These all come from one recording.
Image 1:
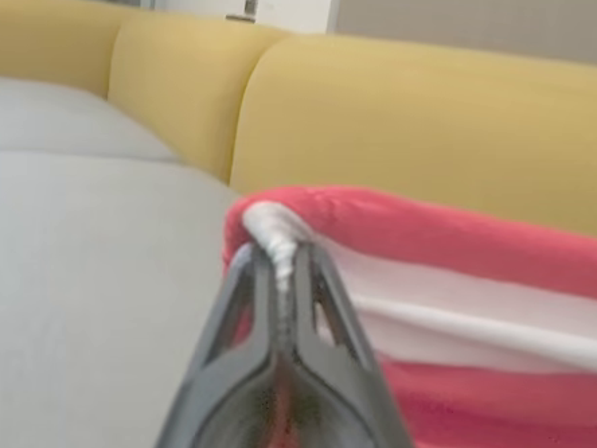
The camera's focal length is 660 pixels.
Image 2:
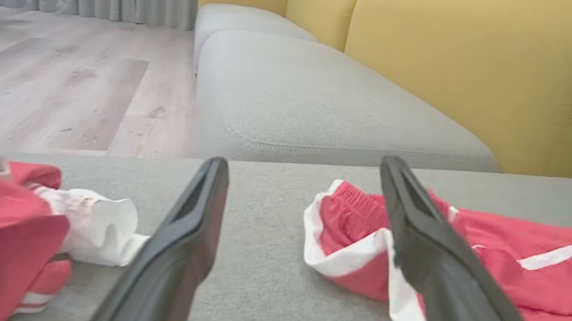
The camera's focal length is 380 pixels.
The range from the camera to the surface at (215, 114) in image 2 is 71.7 centimeters.
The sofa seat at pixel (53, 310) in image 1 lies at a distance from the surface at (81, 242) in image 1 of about 18.0 centimeters.
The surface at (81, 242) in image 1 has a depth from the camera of 77.9 centimeters.
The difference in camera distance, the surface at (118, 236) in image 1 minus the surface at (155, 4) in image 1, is -221.1 centimeters.
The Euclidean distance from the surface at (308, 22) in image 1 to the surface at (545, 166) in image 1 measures 119.7 centimeters.
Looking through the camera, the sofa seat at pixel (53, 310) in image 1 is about 61.1 centimeters away.
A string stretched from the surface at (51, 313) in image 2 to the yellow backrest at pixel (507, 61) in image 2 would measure 87.8 centimeters.
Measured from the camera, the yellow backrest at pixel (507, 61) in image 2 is 78.2 centimeters away.
